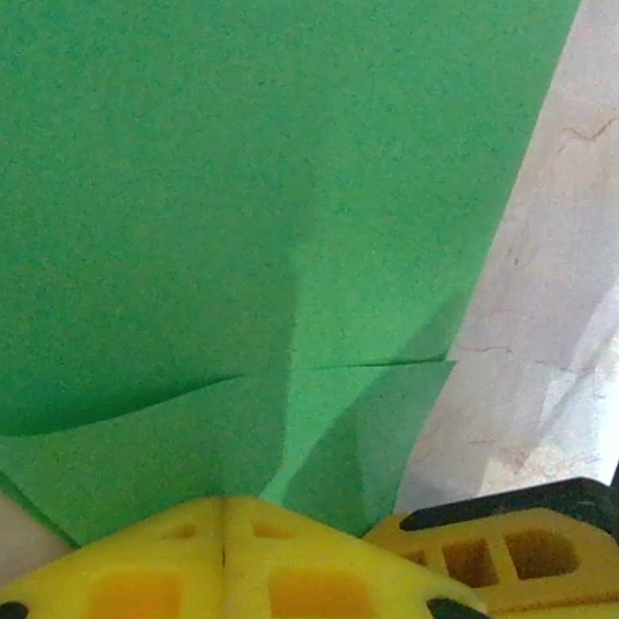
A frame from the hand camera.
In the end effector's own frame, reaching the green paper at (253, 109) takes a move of 0.1 inches to the right, 2.3 inches up and 0.4 inches forward.
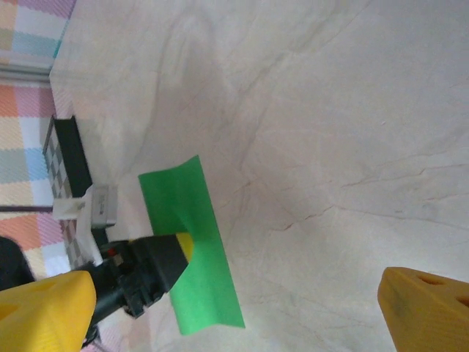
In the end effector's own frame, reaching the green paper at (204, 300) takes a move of 1.4 inches to the left, 8.4 inches down and 6.9 inches forward.
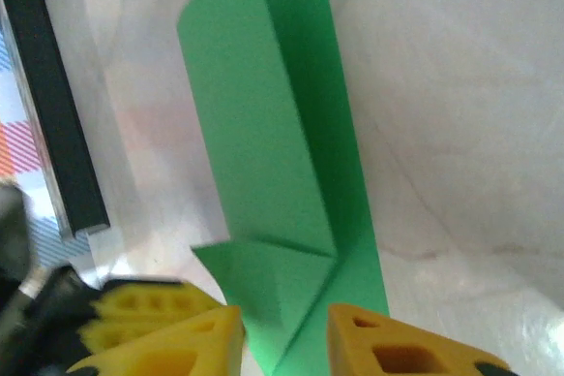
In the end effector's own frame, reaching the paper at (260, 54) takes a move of 0.3 inches to the left, 2.1 inches up and 2.7 inches forward.
